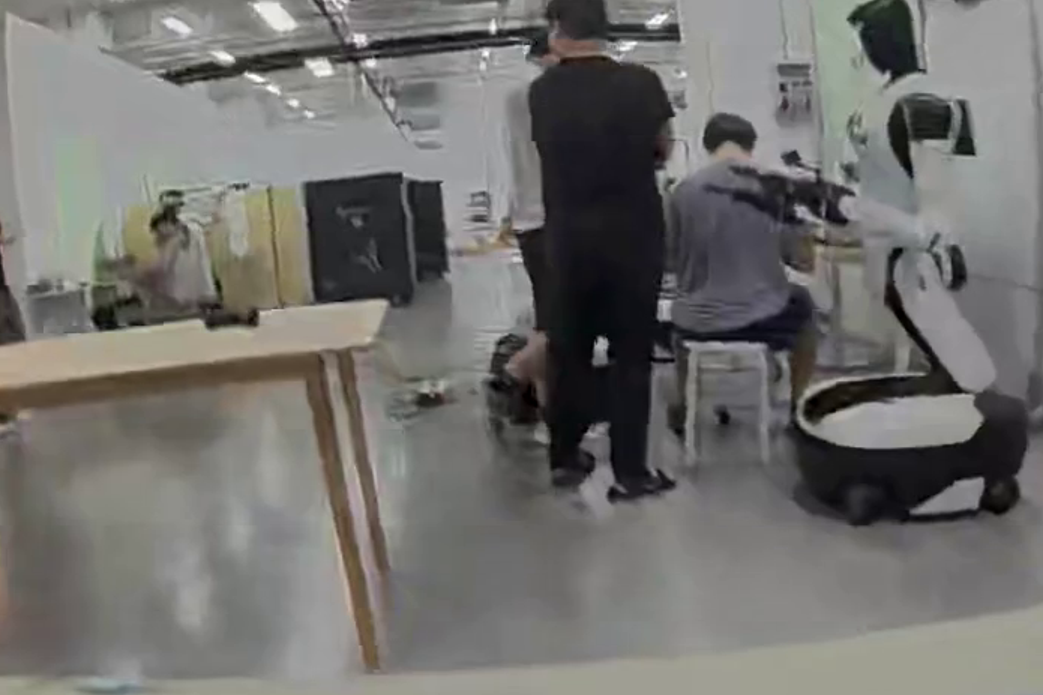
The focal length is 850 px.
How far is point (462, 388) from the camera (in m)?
4.535
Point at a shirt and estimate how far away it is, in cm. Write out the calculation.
Location: (596, 113)
Opposite edges: (536, 143), (657, 153)
Size in pixels = sqrt((657 - 536)^2 + (153 - 143)^2) = 121 px
Real size ≈ 38.3 cm
Distance from the camera = focal length * real size / size in pixels = 850 * 38.3 / 121 = 269.0 cm
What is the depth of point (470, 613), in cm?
212.7
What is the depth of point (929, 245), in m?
2.103
